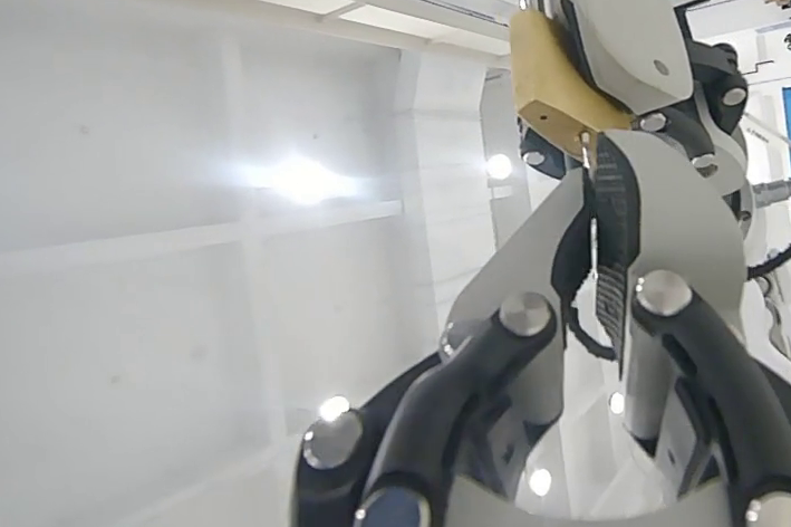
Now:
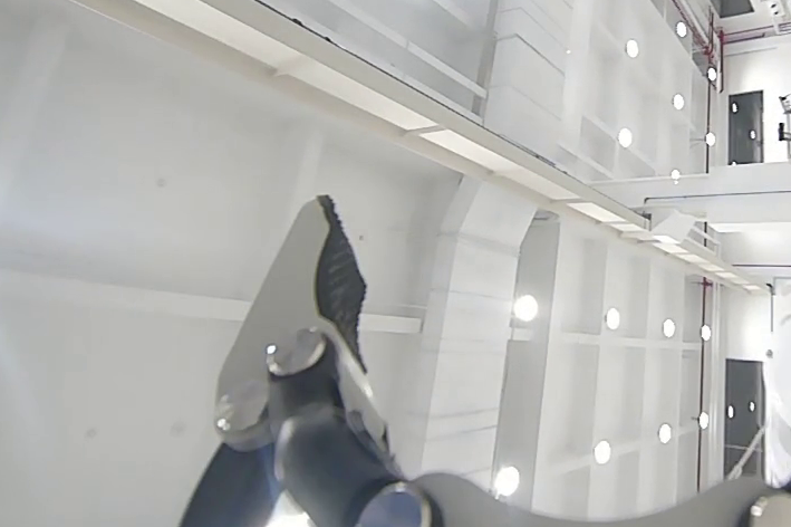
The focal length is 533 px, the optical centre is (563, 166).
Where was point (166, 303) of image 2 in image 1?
[131, 250]
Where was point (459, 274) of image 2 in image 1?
[419, 151]
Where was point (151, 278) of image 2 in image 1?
[105, 231]
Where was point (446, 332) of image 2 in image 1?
[422, 209]
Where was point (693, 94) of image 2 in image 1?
out of view
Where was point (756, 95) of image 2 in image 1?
out of view
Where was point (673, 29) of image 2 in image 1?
out of view
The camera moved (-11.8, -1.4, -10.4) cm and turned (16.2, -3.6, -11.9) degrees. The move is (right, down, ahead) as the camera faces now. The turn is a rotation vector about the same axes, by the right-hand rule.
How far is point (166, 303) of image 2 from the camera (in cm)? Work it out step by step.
Same point in image 1: (131, 250)
Lens distortion: too large to triangulate
Depth ≈ 310.2 cm
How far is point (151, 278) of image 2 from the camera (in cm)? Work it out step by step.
Same point in image 1: (105, 231)
Lens distortion: too large to triangulate
Depth ≈ 304.8 cm
